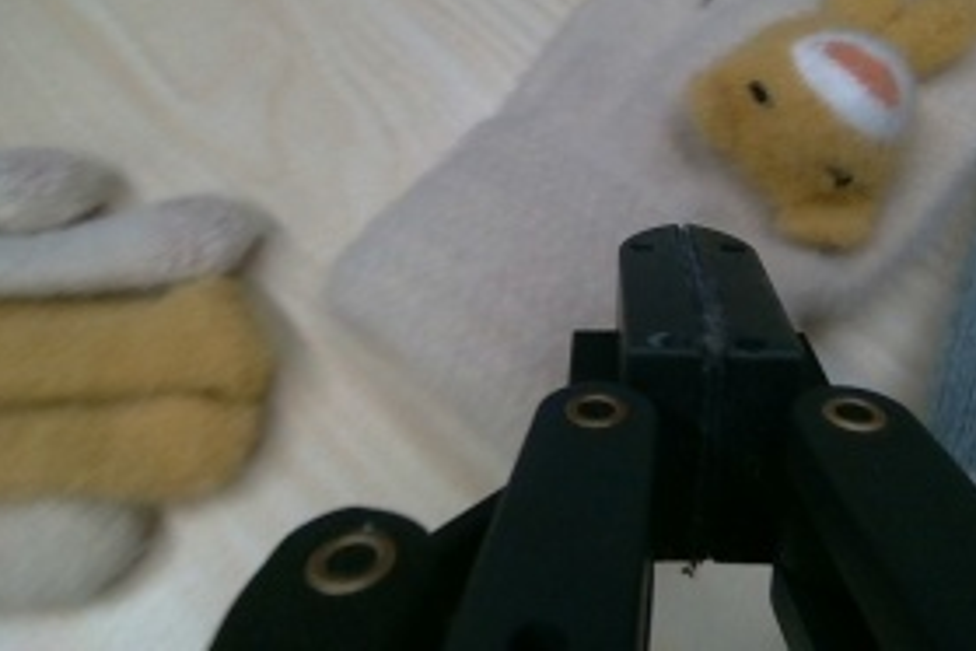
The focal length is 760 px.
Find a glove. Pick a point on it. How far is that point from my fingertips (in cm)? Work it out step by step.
Where the fingertips would meet: at (664, 275), depth ≈ 11.2 cm
Glove: at (68, 358), depth ≈ 13.0 cm
Forward = object depth - fingertip depth = 13.0 - 11.2 = 1.8 cm
Right of the fingertips ≈ -10.1 cm
Down from the fingertips ≈ 1.6 cm
Distance = √(forward² + right² + down²) = √(1.8² + (-10.1)² + 1.6²) = 10.4 cm
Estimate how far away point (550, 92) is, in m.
0.169
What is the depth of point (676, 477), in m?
0.076
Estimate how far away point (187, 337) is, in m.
0.133
